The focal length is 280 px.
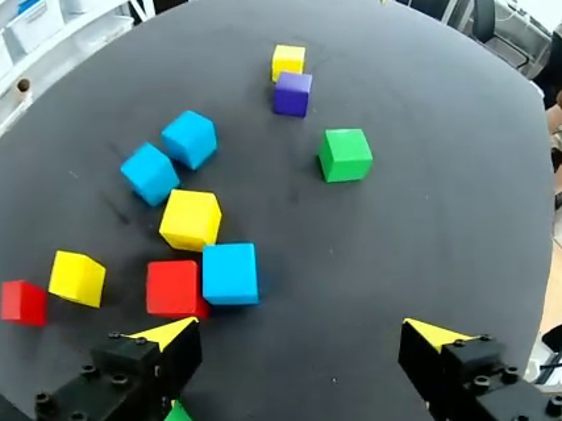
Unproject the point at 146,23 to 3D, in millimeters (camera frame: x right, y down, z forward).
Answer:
(-243, -333, 366)

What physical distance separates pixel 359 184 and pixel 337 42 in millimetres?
238

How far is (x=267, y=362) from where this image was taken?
0.15 meters

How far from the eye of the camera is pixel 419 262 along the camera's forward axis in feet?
0.61

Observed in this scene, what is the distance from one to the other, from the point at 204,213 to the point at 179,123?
0.283 ft

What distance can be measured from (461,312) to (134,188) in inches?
10.39

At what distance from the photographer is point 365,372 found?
14.9 centimetres

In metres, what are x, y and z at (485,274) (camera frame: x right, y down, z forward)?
(0.169, 0.052, 0.181)

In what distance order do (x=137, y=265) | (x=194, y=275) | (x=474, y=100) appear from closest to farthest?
1. (x=194, y=275)
2. (x=137, y=265)
3. (x=474, y=100)

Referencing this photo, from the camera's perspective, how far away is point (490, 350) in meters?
0.06

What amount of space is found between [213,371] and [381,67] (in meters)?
0.36

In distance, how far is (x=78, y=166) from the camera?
0.22m

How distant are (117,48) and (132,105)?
0.611 feet

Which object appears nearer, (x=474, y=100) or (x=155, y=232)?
(x=155, y=232)

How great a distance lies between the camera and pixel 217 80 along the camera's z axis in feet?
0.90

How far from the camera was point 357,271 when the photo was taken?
182mm

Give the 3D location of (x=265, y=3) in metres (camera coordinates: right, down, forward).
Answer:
(-0.035, -0.371, 0.394)

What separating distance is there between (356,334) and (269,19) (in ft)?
1.42

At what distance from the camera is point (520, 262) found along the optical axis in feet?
0.61

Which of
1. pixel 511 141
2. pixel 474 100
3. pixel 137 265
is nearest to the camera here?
pixel 137 265

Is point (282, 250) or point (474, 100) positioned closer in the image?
point (282, 250)

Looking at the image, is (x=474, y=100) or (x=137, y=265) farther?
(x=474, y=100)

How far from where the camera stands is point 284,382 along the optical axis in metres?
0.15
